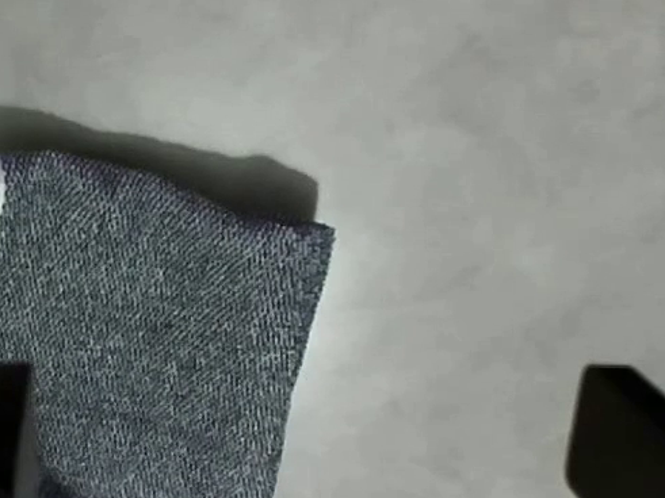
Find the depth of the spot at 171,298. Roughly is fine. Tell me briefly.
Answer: 531 millimeters from the camera.
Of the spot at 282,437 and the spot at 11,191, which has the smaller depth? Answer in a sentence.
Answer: The spot at 11,191 is in front.
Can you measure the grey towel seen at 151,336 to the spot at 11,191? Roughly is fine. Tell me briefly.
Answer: Straight line: 114 millimeters.
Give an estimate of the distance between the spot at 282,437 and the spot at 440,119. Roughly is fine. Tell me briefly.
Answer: 199 millimeters
